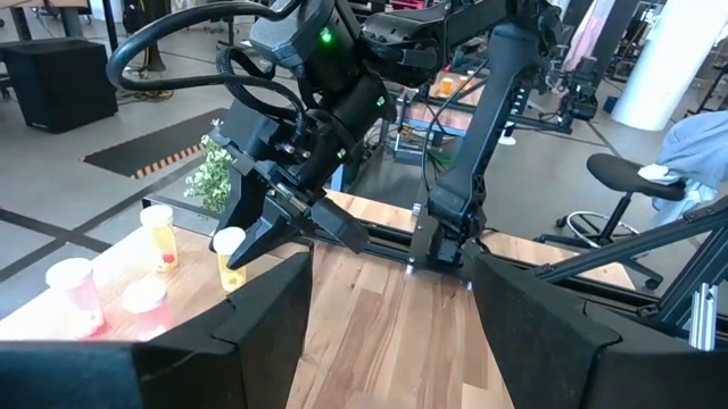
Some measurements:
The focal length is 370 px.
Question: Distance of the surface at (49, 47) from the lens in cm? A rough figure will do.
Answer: Approx. 257 cm.

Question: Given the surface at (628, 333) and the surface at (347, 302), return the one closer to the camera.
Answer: The surface at (628, 333).

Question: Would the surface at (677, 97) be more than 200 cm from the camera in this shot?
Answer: Yep.

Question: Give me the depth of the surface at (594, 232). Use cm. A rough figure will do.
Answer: Approx. 231 cm.

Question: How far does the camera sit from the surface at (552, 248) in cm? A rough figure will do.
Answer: Approx. 73 cm.

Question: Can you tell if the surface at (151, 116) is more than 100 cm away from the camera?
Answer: Yep.

